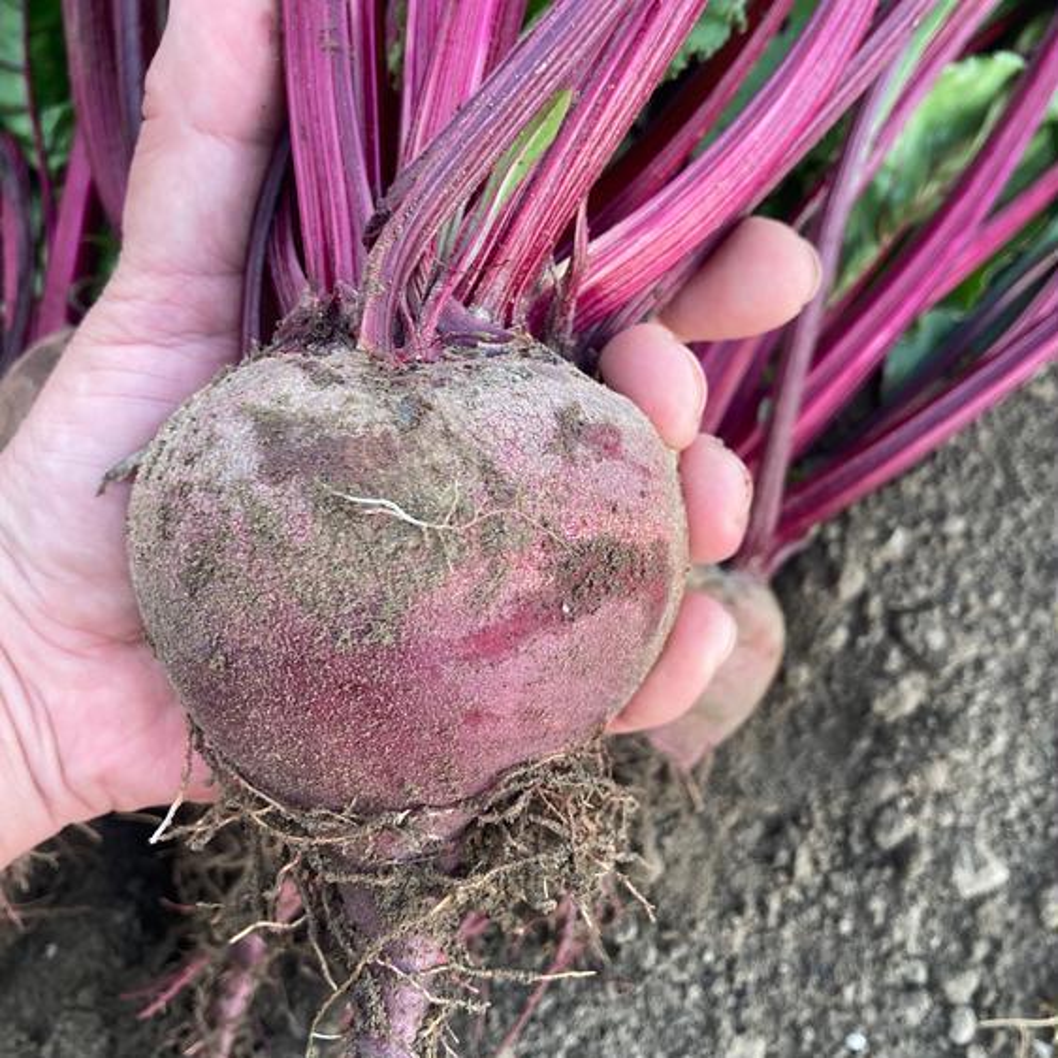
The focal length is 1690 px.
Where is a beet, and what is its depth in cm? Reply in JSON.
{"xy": [405, 567], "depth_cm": 27.6}
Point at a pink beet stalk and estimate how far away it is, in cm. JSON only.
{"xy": [810, 332], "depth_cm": 37.5}
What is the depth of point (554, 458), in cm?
28.5
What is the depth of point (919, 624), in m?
0.41
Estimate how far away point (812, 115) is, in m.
0.33
